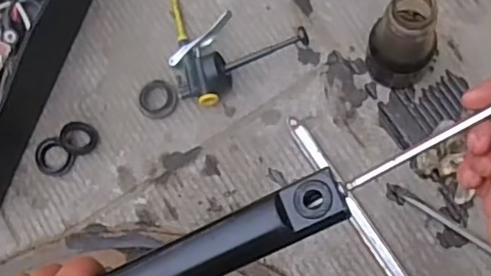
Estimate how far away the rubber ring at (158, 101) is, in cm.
62.6
